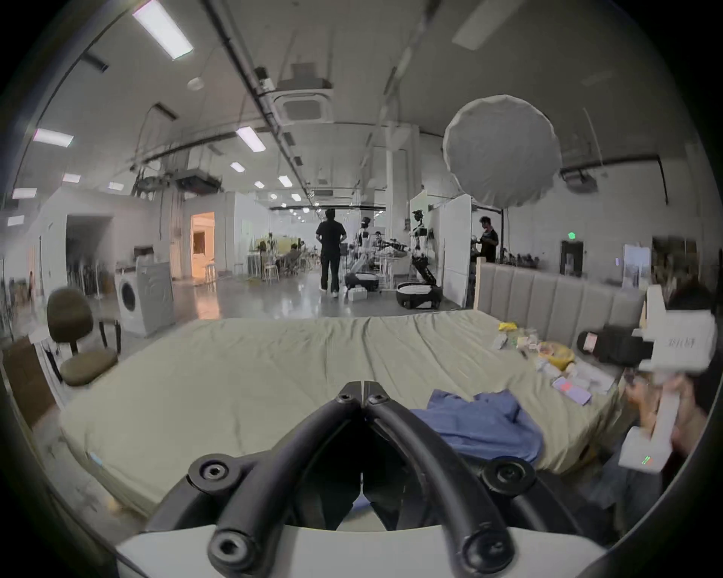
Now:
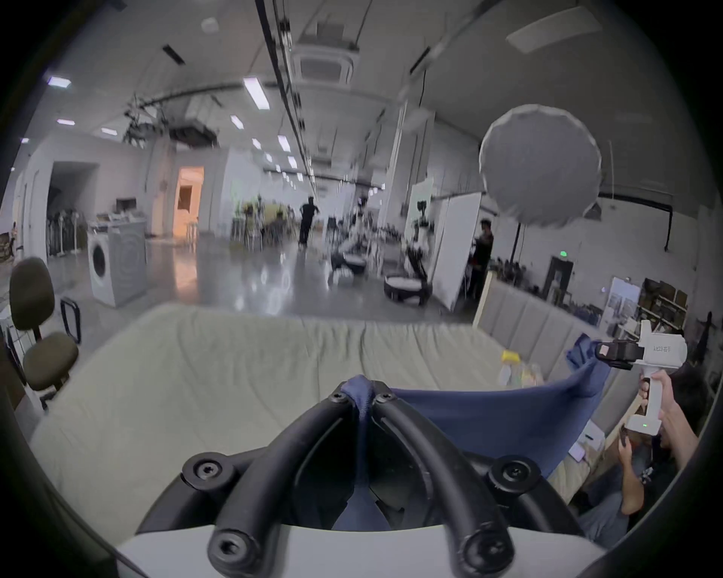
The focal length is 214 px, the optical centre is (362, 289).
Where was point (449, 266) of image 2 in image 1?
[455, 266]
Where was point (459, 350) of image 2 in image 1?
[457, 327]
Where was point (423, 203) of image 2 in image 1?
[418, 212]
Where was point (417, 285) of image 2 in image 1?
[427, 289]
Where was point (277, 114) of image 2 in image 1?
[273, 154]
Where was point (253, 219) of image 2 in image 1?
[267, 253]
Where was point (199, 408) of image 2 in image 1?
[229, 376]
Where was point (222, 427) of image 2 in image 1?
[247, 386]
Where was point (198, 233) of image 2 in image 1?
[217, 273]
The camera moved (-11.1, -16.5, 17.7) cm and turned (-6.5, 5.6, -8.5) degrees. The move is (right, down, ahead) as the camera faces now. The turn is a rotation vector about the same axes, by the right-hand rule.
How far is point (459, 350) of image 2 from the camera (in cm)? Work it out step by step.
In image 1: (457, 327)
Lens distortion: too large to triangulate
Depth ~ 102.1 cm
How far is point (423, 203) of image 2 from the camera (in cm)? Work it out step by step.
In image 1: (418, 212)
Lens distortion: too large to triangulate
Depth ~ 287.6 cm
